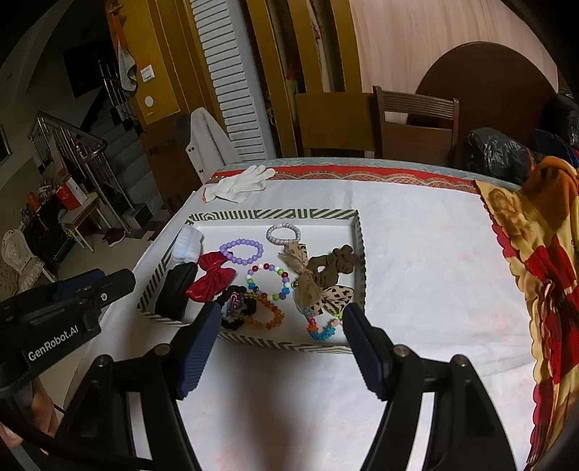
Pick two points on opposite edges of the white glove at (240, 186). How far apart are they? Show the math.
Physical size ≈ 18.0 cm
Edge pixels: (210, 201), (274, 171)
Apparent size = √((274 − 210)² + (201 − 171)²) = 71 px
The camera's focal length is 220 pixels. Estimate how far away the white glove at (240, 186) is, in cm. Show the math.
Distance from the camera = focal length × physical size / apparent size = 220 × 18.0 / 71 = 55.8 cm
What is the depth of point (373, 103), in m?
0.710
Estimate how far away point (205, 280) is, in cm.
33.0
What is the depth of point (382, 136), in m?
0.737
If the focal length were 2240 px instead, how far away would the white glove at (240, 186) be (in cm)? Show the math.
Distance from the camera = focal length × physical size / apparent size = 2240 × 18.0 / 71 = 567.9 cm
